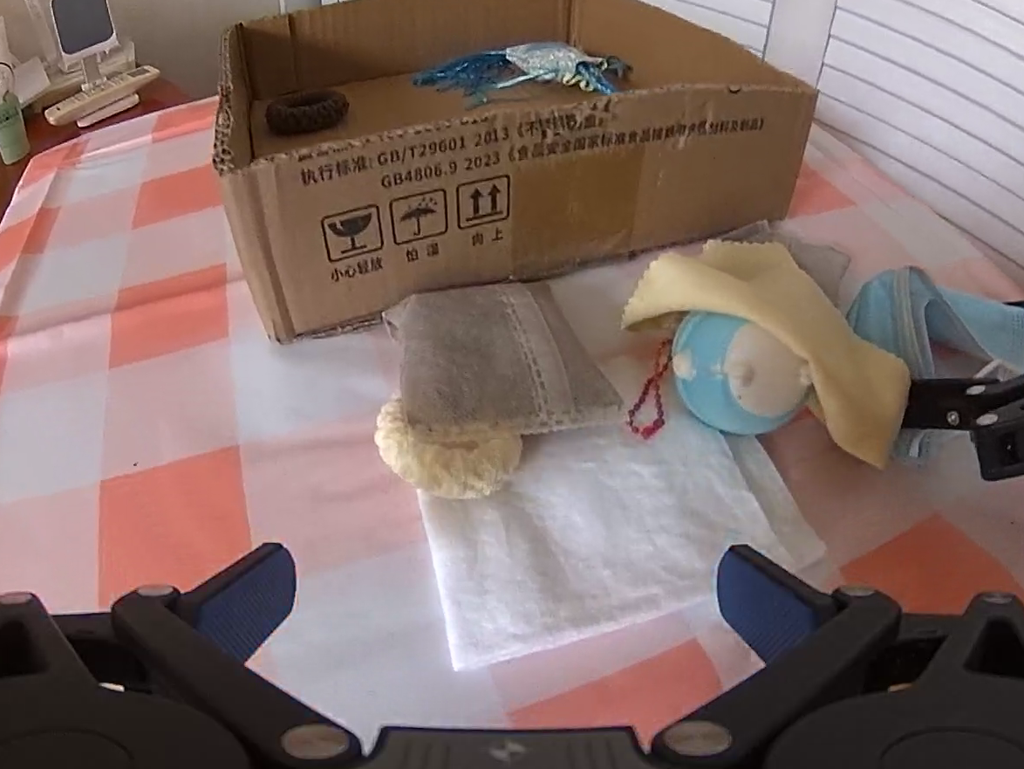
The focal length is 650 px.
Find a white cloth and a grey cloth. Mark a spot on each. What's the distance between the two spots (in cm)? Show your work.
White cloth: at (612, 528), depth ≈ 18.4 cm
Grey cloth: at (492, 359), depth ≈ 20.4 cm
Offset across the image ≈ 6.1 cm
Depth offset = 20.4 - 18.4 = 2.0 cm
Distance = √(offset across the image² + depth offset²) = √(6.1² + 2.0²) = 6.4 cm
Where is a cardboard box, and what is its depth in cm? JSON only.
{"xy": [424, 189], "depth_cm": 21.4}
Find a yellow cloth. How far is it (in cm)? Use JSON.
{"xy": [860, 382], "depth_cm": 17.9}
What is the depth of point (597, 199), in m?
0.245
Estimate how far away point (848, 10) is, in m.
0.375
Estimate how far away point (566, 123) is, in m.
0.216
